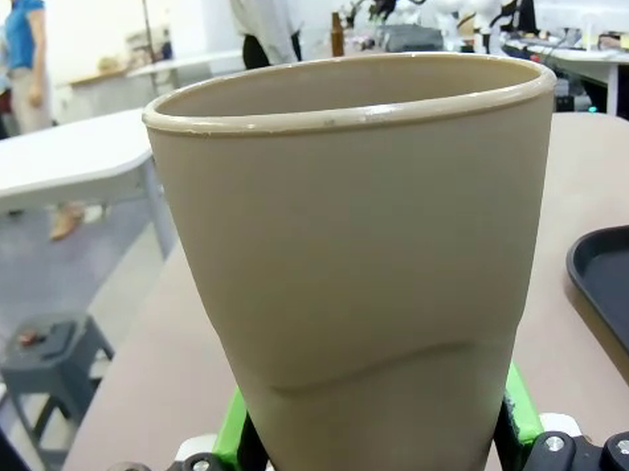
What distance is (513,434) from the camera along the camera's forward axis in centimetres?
10.2

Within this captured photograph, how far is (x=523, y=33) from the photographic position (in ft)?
7.336

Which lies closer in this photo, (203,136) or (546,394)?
(203,136)

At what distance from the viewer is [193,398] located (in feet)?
0.793

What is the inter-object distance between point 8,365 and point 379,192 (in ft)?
4.184

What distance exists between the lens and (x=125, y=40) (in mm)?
3619

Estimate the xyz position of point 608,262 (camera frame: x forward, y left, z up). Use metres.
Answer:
(0.289, -0.201, -0.020)

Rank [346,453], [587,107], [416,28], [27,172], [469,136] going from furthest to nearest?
1. [587,107]
2. [416,28]
3. [27,172]
4. [346,453]
5. [469,136]

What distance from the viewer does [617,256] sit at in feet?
0.970

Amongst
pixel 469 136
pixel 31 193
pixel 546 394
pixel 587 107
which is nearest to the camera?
pixel 469 136

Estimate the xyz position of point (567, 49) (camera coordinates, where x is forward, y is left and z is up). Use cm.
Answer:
(187.4, -113.9, 84.6)

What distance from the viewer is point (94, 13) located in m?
3.510

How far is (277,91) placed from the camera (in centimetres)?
12.0

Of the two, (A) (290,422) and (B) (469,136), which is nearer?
(B) (469,136)

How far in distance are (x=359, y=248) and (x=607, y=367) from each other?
21.6 centimetres

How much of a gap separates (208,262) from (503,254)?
0.048 m

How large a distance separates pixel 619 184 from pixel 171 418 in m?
0.440

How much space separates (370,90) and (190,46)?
365.3cm

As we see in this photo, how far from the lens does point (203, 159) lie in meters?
0.065

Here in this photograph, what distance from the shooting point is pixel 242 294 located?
0.076 meters

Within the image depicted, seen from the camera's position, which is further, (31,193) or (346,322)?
(31,193)

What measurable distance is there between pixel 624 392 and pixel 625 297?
0.084 m

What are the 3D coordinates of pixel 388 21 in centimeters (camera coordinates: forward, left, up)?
(200.9, -32.3, 95.9)
